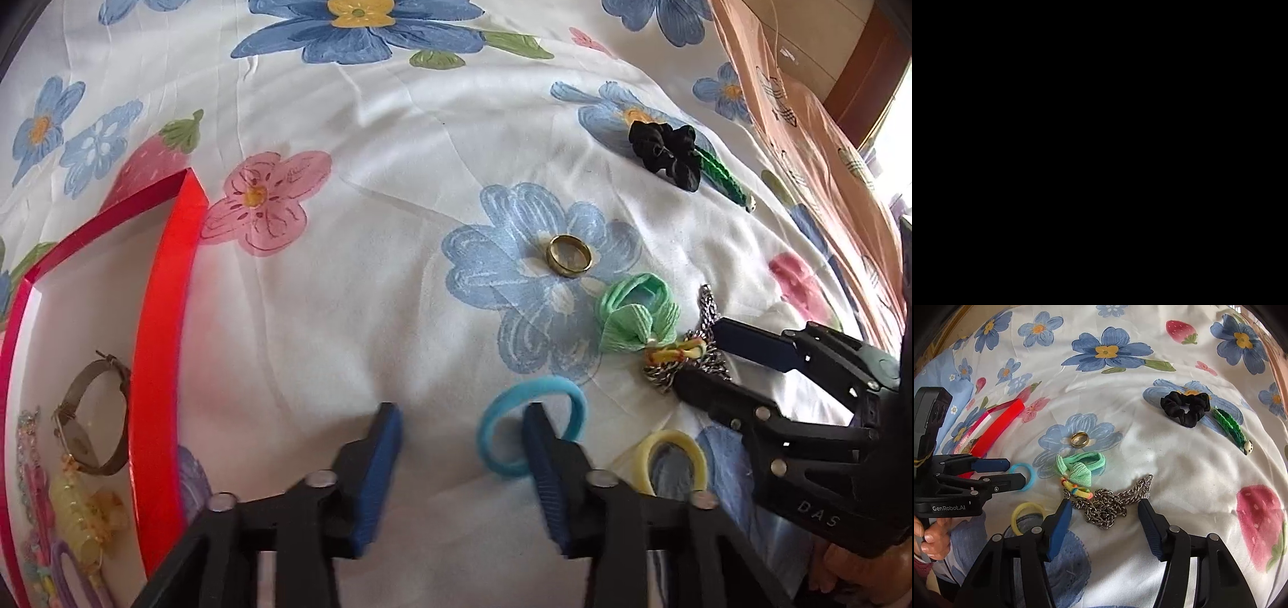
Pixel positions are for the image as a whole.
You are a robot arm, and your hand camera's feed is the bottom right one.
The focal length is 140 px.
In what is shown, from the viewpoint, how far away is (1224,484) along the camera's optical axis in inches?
4.20

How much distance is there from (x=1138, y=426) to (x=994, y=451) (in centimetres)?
23.9

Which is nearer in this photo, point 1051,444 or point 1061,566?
point 1061,566

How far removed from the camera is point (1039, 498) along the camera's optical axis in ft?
0.429

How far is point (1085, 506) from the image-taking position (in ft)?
0.390

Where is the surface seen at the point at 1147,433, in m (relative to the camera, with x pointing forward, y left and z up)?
(0.157, -0.050, 0.036)

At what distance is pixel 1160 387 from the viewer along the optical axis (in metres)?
0.204

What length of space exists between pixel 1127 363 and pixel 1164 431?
267 millimetres

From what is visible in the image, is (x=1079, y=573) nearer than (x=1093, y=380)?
Yes

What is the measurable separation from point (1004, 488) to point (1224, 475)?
8.92 inches

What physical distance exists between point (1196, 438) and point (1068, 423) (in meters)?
0.168

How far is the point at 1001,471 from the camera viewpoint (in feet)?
0.531

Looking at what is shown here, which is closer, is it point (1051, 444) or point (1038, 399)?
point (1051, 444)

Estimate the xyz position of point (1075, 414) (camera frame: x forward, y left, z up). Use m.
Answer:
(0.201, 0.042, 0.074)

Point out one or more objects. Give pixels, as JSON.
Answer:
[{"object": "gold ring", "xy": [1079, 439]}]

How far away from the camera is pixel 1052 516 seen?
0.090 meters

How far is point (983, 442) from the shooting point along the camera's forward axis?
0.190 meters

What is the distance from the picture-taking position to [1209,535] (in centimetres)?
6.1
